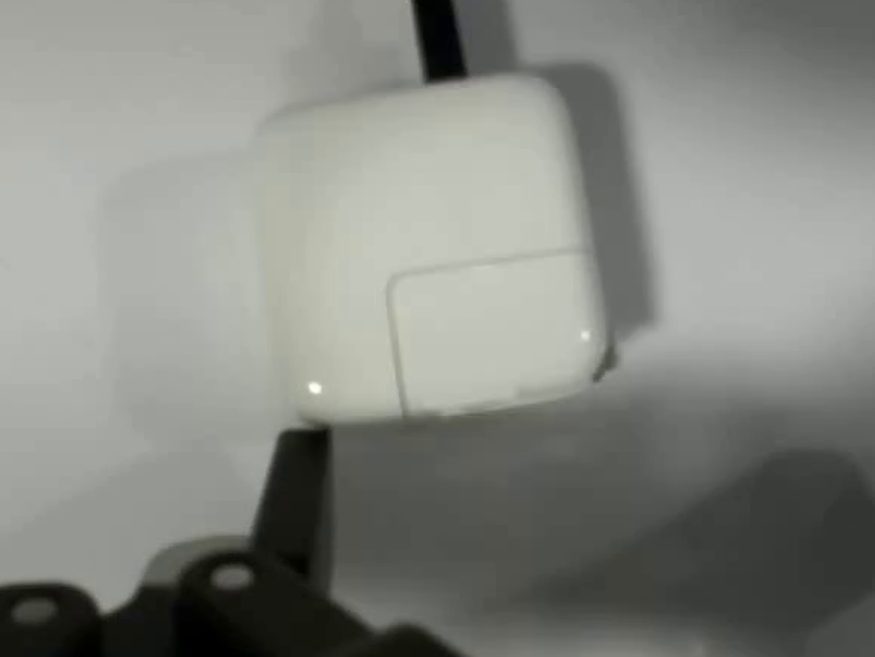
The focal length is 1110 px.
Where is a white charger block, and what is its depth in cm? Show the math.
Pixel: (417, 185)
Endpoints: (400, 91), (452, 413)
Span in the image = sqrt((452 - 400)**2 + (413 - 91)**2) = 326 px
Actual span ~ 4.5 cm
Distance from the camera = focal length * actual span / span in the image = 1110 * 4.5 / 326 = 15.3 cm
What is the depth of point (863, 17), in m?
0.181
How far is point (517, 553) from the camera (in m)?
0.171
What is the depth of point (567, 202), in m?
0.150
